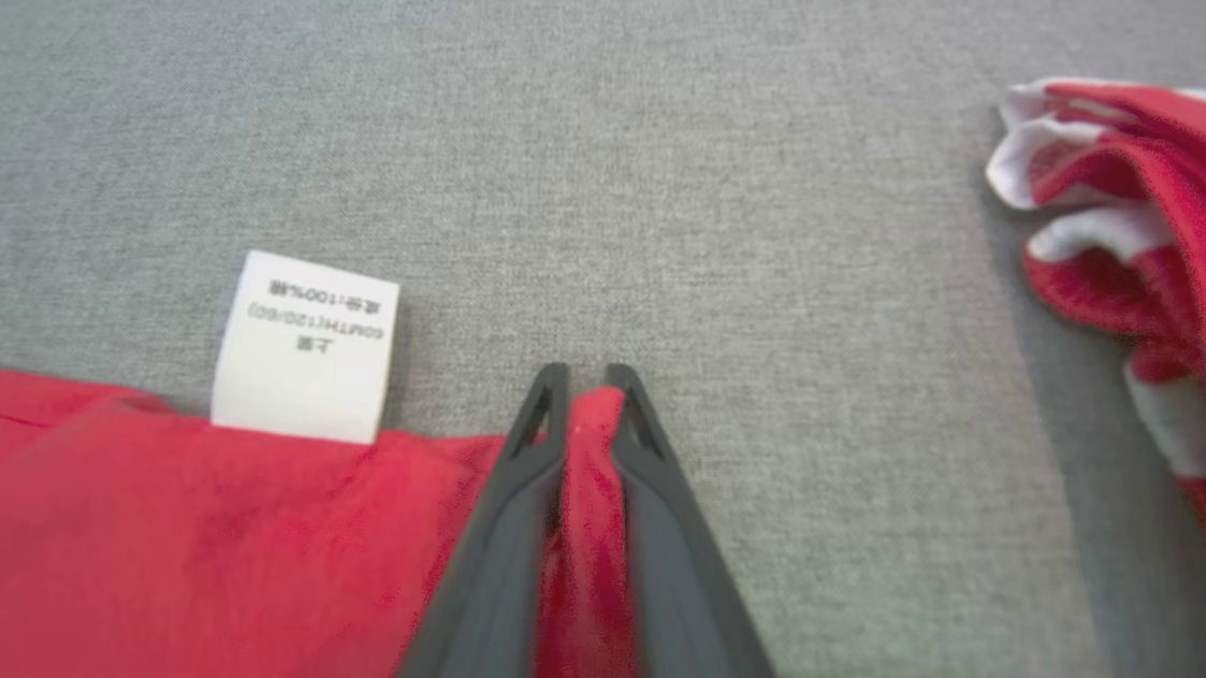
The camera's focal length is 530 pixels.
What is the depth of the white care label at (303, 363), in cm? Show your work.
Physical size ≈ 2.9 cm
Opposite edges: (290, 434), (323, 267)
Size in pixels = √((323 − 290)² + (434 − 267)²) = 170 px
Distance from the camera = focal length × physical size ÷ size in pixels = 530 × 2.9 ÷ 170 = 9.0 cm
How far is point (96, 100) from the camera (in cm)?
14.1
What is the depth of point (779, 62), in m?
0.133
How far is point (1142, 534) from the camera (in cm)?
9.0
